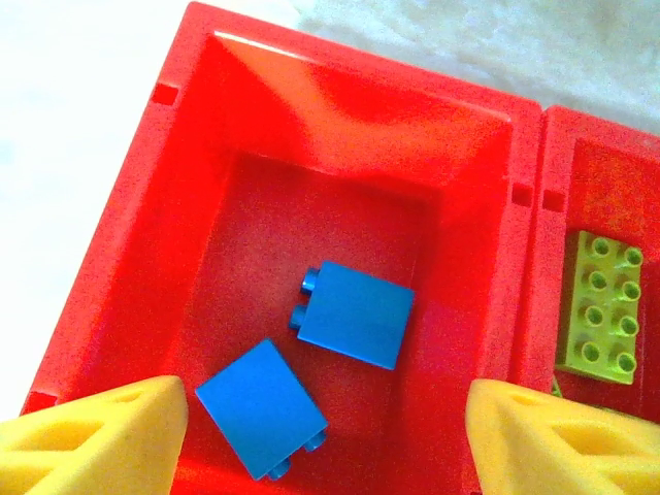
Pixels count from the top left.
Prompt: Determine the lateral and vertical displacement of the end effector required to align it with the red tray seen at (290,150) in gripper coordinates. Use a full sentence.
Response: It's 17 mm left and 32 mm up in the gripper's frame.

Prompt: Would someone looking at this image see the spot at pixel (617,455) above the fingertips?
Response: No.

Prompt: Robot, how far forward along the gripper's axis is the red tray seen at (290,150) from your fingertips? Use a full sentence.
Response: Only counting the approach direction, the red tray seen at (290,150) is forward of the fingertip plane by 117 mm.

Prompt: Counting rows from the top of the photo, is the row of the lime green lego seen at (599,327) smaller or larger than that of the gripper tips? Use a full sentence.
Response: The row number is smaller for the lime green lego seen at (599,327).

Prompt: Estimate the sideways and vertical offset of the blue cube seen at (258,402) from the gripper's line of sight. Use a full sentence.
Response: For the TCP to aim directly at the blue cube seen at (258,402), the required in-plane correction is 24 mm left and 40 mm down.

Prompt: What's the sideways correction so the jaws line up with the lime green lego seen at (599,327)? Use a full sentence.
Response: Lining my fingers up with the lime green lego seen at (599,327) takes a sideways move of 120 mm right.

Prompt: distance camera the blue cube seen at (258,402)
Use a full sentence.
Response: From where the picture was taken, the blue cube seen at (258,402) is about 145 mm away.

